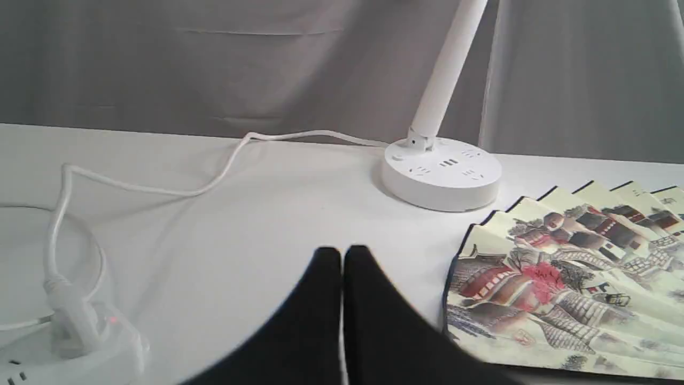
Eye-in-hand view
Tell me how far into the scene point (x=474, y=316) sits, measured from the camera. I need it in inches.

15.4 in

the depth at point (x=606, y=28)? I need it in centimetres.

133.7 cm

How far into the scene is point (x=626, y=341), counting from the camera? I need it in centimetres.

38.0 cm

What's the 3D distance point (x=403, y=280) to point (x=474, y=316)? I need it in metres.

0.072 m

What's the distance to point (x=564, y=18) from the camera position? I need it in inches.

52.8 in

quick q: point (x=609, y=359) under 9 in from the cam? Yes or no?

no

